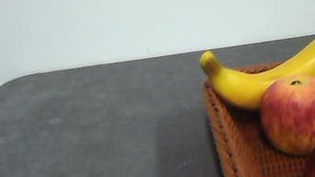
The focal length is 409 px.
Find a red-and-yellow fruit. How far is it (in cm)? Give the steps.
Pixel: (299, 114)
Edges: (297, 76), (297, 155)
Size in the image = 155 - 76 = 79 px
True size ~ 7.4 cm
Distance from the camera = focal length * true size / size in the image = 409 * 7.4 / 79 = 38.3 cm
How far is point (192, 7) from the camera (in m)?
0.72
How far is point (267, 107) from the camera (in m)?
0.38
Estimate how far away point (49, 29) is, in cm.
71.3
